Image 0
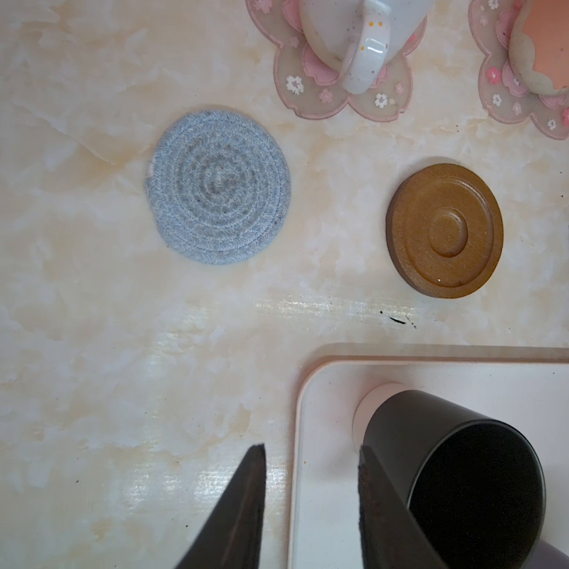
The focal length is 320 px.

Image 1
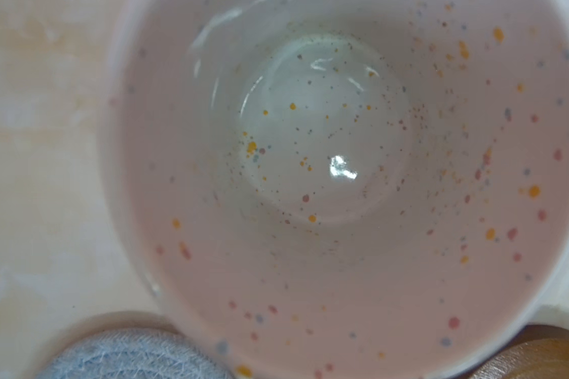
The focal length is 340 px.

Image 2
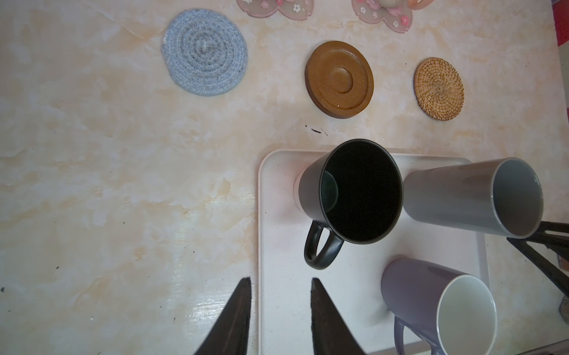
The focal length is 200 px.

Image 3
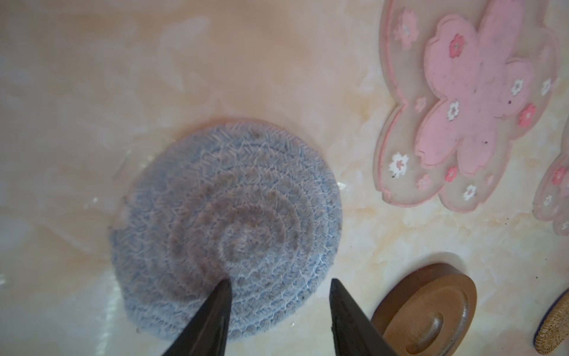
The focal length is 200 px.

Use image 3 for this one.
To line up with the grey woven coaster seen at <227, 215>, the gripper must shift left.
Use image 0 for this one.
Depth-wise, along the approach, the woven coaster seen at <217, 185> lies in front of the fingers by 7.1 in.
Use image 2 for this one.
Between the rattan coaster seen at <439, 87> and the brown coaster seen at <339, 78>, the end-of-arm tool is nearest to the brown coaster.
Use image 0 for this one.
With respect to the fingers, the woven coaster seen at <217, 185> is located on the left.
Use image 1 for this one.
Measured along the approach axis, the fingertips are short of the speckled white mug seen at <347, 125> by 2.6 in.
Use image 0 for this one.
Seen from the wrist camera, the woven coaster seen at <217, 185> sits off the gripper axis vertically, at 1.5 in up.
